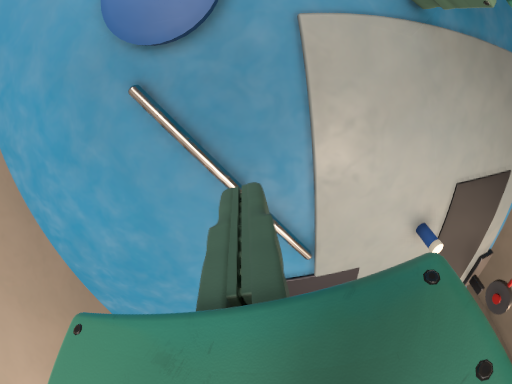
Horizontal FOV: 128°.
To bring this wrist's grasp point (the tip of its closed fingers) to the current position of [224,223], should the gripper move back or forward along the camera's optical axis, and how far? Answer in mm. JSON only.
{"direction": "back", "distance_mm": 50}

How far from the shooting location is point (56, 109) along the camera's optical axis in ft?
0.58

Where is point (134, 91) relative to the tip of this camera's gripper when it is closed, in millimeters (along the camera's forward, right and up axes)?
(22, -99, 84)

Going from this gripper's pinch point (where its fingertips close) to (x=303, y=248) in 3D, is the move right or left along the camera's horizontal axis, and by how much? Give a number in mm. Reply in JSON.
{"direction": "right", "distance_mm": 65}

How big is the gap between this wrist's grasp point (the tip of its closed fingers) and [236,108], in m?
0.09

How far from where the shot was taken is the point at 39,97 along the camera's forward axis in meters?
0.16

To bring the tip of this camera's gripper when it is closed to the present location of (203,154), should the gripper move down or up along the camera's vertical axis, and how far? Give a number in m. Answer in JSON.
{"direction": "up", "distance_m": 0.030}

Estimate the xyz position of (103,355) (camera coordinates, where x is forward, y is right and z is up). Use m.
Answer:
(0.038, -0.038, -0.041)

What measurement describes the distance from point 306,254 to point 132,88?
0.864 ft

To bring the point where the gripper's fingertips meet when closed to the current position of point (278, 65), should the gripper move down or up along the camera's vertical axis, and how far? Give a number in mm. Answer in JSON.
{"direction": "up", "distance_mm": 105}

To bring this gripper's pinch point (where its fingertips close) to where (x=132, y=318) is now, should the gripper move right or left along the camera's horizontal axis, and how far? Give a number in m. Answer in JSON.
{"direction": "left", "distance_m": 0.026}

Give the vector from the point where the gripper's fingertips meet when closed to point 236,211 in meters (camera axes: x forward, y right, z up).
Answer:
(-0.043, -0.002, -0.013)

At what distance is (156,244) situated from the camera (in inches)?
10.94

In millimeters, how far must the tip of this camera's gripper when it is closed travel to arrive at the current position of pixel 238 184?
81

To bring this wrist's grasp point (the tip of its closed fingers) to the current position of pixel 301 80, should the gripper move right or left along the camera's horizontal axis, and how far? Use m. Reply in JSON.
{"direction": "right", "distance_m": 0.047}

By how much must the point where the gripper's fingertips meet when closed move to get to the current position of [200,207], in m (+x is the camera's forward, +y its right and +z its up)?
(0.103, -0.055, -0.021)

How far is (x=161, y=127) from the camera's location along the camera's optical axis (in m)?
0.20

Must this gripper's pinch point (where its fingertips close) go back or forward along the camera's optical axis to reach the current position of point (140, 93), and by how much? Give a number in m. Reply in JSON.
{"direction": "forward", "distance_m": 0.024}
